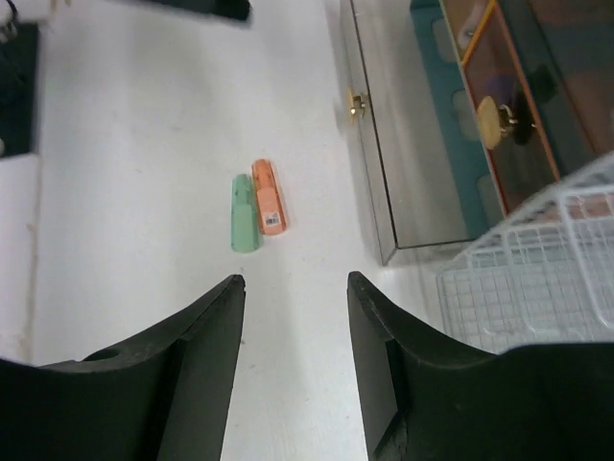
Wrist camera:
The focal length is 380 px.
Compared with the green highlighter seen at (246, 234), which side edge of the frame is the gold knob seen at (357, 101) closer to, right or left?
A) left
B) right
B
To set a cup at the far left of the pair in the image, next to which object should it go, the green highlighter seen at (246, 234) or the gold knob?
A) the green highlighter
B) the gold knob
A
